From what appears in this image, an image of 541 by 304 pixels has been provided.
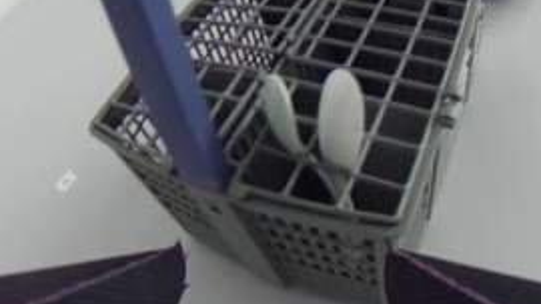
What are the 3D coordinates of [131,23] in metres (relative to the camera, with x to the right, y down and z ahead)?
(-0.037, -0.034, 0.114)

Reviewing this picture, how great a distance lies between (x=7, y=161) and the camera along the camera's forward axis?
387mm

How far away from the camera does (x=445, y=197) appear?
0.268 metres

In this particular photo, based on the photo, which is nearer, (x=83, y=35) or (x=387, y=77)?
(x=387, y=77)

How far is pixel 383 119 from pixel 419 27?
2.17 inches

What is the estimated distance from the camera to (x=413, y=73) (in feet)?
0.594

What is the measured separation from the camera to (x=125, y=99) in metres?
0.210

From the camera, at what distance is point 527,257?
0.757 ft

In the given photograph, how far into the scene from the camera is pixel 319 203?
0.158 meters

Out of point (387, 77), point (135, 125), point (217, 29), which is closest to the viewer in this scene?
point (387, 77)

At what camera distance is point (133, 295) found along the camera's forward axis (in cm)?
8.0

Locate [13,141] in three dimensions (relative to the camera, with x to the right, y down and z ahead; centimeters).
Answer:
(-25.7, -0.9, 40.2)

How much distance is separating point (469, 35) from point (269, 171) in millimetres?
106

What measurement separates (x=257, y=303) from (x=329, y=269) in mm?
81

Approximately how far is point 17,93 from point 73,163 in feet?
0.532

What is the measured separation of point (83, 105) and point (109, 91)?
2.9 cm

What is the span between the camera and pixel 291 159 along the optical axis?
6.44 inches

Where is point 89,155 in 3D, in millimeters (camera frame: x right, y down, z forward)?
(-153, 3, 362)

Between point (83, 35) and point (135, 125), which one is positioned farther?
point (83, 35)

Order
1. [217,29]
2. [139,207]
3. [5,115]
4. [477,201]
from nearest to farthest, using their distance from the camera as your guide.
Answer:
1. [217,29]
2. [477,201]
3. [139,207]
4. [5,115]

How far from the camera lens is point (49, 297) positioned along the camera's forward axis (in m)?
0.056

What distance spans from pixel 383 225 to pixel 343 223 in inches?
0.52

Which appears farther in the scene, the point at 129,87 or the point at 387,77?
the point at 129,87
